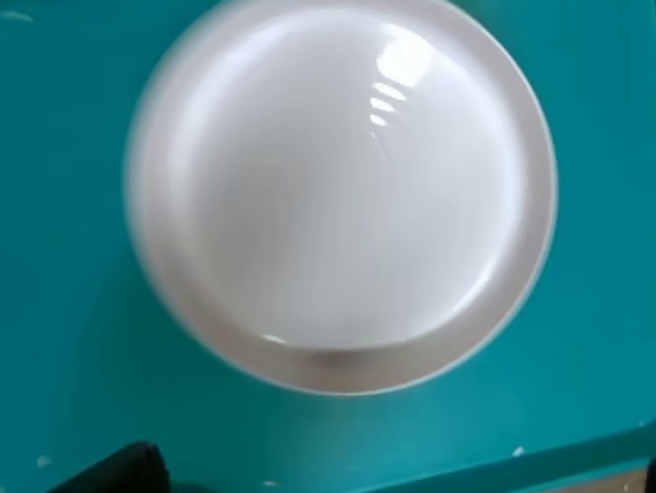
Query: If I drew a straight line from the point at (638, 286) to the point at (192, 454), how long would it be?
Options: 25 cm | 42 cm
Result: 25 cm
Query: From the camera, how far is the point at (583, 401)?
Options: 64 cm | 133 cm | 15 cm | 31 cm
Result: 31 cm
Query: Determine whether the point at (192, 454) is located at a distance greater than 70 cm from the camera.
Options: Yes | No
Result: No
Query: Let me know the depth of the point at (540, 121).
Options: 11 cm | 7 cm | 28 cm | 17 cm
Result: 28 cm
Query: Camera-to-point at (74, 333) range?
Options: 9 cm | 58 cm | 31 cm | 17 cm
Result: 31 cm
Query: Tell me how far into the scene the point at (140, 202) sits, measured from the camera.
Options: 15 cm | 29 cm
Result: 29 cm
